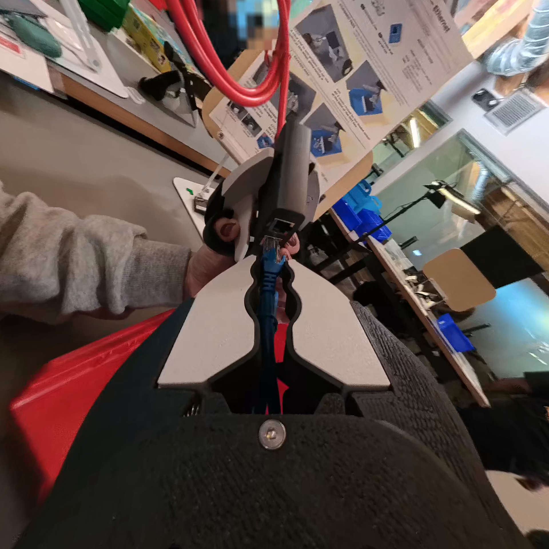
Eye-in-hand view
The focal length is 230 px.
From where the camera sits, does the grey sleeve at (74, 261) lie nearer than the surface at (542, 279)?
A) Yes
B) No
A)

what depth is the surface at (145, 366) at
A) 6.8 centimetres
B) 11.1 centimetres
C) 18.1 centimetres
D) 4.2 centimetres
A)

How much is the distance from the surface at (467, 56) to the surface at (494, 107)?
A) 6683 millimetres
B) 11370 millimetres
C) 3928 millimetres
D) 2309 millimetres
C)

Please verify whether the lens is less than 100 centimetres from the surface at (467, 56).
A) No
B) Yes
B)

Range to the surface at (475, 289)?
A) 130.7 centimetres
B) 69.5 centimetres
A)

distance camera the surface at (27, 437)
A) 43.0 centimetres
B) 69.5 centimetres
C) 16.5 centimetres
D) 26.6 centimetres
C)

